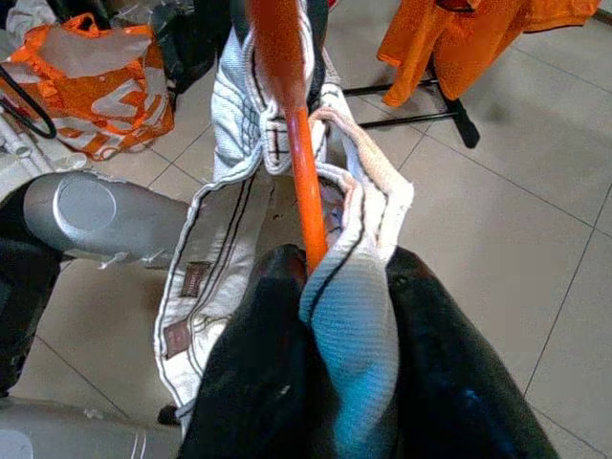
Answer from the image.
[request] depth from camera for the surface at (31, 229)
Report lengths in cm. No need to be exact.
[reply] 34 cm.
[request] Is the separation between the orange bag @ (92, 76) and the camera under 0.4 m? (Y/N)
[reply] N.
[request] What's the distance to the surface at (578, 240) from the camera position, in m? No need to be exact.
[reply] 1.00 m.
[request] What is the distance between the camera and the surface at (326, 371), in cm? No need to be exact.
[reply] 6 cm.
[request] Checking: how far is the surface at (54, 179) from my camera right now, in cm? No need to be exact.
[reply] 34 cm.
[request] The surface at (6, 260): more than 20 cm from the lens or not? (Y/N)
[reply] Y.
